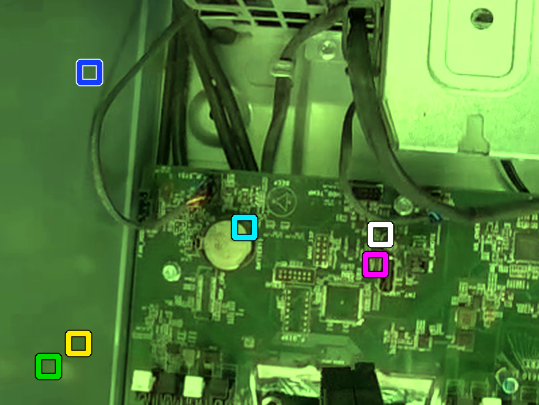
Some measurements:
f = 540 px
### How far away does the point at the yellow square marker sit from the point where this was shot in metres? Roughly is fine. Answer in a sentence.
It's 0.20 m away.

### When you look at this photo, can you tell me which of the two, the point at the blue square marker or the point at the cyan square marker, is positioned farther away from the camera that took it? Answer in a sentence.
My answer is the point at the cyan square marker.

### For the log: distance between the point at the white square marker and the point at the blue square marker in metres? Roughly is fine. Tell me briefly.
~0.13 m

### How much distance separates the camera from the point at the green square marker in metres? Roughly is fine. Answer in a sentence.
The point at the green square marker sits about 0.18 m away.

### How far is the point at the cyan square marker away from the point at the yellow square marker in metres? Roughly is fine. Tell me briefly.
About 0.07 m, straight-line.

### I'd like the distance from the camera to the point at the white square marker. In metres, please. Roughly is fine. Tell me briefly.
Roughly 0.22 m from the viewpoint.

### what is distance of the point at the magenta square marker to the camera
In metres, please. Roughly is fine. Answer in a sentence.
It's roughly 0.22 m from the lens.

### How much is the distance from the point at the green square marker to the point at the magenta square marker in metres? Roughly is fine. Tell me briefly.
Close to 0.12 m.

